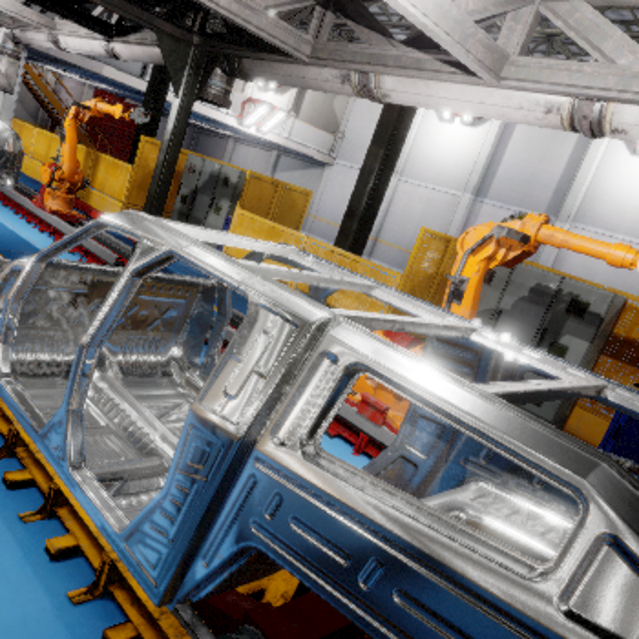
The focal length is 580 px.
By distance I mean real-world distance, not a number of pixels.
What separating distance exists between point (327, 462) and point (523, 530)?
1419 mm

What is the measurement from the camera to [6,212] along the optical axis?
10882 mm

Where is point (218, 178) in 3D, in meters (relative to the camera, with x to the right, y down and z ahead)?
(-2.49, -3.38, 13.72)

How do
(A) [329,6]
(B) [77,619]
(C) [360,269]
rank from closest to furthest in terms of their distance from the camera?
(B) [77,619] < (A) [329,6] < (C) [360,269]

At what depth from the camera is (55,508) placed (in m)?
3.21

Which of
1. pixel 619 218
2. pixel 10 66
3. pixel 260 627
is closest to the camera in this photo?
pixel 260 627

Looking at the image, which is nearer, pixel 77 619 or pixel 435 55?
pixel 77 619

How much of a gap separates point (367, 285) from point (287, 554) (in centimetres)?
186

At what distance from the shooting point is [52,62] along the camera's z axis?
21.3 metres

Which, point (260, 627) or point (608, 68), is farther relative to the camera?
point (608, 68)

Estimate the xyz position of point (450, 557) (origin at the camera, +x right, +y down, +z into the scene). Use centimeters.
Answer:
(32, 61, 157)

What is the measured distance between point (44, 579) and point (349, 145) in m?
29.3

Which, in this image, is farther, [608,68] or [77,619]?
[608,68]

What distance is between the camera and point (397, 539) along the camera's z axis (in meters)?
1.65

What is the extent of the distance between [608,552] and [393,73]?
466 cm

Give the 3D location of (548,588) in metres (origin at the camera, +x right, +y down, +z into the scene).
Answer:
(0.51, 0.62, 1.44)

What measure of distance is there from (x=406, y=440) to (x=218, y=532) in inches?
70.7

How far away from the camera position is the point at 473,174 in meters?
25.9

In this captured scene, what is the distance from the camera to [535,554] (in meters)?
2.77

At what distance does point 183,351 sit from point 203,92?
11.9 feet

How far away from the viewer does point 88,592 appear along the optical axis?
2814 mm

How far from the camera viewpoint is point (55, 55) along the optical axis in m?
18.5

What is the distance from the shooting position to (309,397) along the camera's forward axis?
6.46ft
